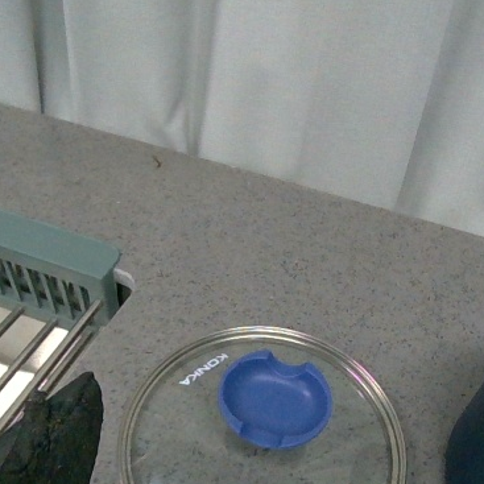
how far till the fingertips are even with the green dish rack at (5, 257)
Use cm. Just the number.
31.0
Compute the lateral displacement of the green dish rack at (5, 257) from the center of the fingertips. Use cm. Just the number. Count right as positive.
-22.5
